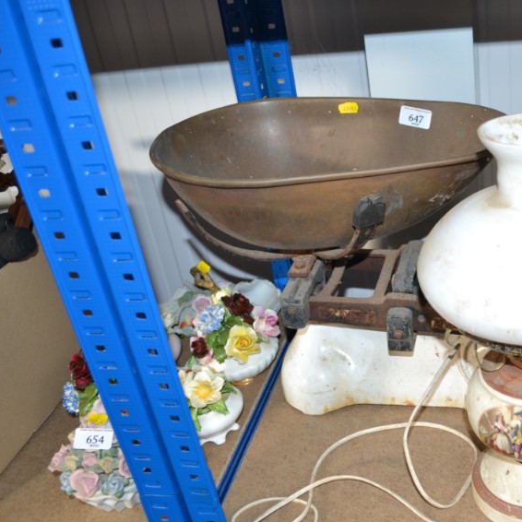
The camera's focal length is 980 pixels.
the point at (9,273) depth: 1.3 m
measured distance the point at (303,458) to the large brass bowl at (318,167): 0.4 m
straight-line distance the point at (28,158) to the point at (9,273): 0.4 m
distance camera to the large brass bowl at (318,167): 1.3 m
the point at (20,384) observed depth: 1.3 m
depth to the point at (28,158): 0.9 m
